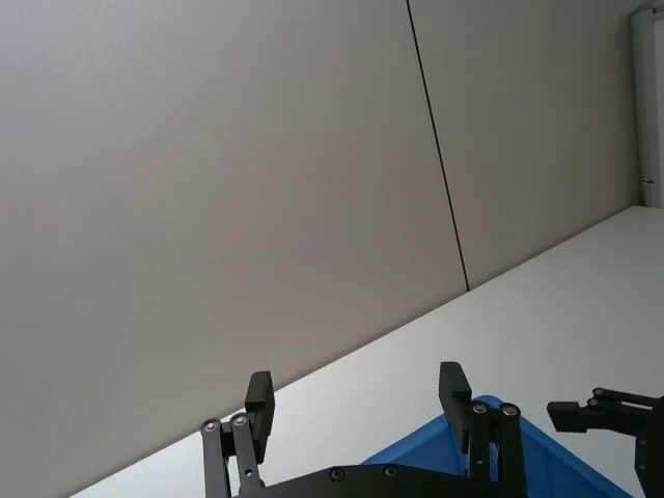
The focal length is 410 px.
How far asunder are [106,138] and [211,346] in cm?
27.4

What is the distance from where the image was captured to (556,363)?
0.46m

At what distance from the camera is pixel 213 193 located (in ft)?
1.62

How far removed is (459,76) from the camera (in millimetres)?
597

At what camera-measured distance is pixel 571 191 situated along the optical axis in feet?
2.38

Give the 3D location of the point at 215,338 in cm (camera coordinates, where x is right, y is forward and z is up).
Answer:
(-15.2, 52.3, -12.3)

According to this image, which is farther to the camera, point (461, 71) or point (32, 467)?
point (461, 71)

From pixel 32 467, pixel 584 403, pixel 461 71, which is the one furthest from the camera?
pixel 461 71

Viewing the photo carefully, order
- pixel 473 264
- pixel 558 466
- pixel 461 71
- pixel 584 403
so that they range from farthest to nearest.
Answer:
pixel 473 264 → pixel 461 71 → pixel 584 403 → pixel 558 466

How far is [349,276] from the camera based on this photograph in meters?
0.59

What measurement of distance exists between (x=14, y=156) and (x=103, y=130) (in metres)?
0.09

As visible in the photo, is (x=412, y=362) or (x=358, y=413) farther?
(x=412, y=362)

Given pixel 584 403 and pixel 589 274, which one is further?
pixel 589 274

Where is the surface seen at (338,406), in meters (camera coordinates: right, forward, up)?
(0.006, 0.493, -0.197)

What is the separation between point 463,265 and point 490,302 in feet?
0.26

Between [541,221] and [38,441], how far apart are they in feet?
2.59

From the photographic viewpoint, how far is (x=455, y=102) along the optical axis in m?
0.60

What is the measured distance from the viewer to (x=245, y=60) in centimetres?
48.5

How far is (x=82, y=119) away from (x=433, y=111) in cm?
44.7

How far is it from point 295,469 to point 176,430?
18.9 cm

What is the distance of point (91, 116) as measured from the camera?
433mm

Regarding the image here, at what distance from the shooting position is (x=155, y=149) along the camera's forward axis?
462mm

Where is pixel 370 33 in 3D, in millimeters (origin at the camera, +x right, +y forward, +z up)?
(49, 539, 277)
